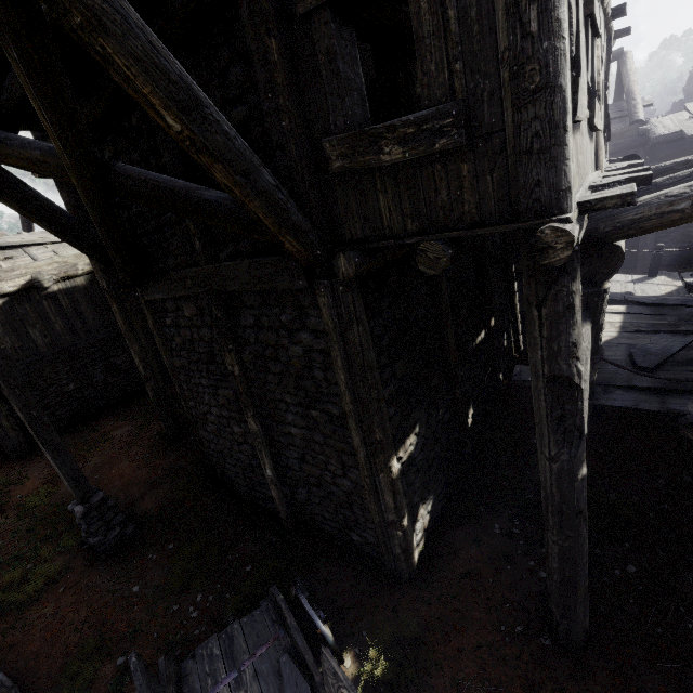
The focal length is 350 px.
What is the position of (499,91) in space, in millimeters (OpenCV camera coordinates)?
(1162, -1935, 2629)

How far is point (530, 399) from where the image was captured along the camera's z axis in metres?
8.80

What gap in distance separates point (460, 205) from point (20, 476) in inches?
537

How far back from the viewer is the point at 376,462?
15.8 feet

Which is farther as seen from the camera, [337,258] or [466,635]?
[466,635]

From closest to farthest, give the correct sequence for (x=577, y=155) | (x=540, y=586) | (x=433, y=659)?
1. (x=577, y=155)
2. (x=433, y=659)
3. (x=540, y=586)

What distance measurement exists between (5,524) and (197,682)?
757 centimetres

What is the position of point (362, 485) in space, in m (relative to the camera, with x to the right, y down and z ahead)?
(0.24, 2.09, 5.21)

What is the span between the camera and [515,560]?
5543mm

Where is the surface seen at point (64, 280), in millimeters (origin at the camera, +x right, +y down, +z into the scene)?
(-9871, -2292, 12125)

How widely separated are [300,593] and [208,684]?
4.71 ft

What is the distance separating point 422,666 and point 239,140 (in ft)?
21.6

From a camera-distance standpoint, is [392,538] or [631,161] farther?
[631,161]

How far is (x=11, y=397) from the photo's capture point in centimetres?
602

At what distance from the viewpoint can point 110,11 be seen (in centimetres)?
228

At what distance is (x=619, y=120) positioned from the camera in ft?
46.4

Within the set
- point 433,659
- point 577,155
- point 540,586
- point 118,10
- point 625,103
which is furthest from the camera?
point 625,103

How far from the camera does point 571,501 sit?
3.56 metres

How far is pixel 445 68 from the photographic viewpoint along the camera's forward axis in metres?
2.72

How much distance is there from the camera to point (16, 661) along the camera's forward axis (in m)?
5.61

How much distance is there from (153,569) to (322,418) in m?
5.07

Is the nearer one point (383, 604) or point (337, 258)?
point (337, 258)

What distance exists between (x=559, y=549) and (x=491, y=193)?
386 cm
